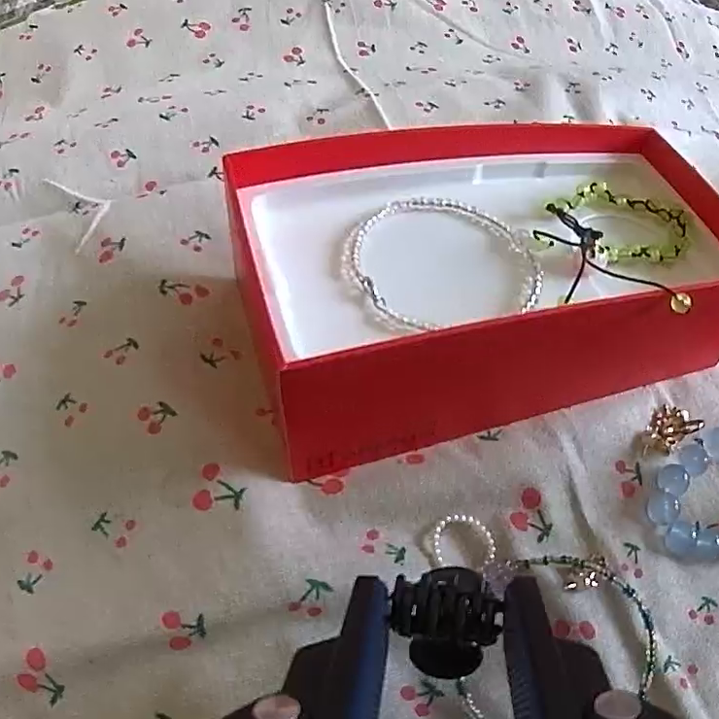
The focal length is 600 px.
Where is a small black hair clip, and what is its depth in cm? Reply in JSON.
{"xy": [443, 623], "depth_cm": 12.0}
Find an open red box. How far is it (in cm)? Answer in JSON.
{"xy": [517, 378], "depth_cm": 17.6}
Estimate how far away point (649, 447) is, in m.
0.209
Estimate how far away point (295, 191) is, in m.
0.182
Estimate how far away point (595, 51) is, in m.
0.363
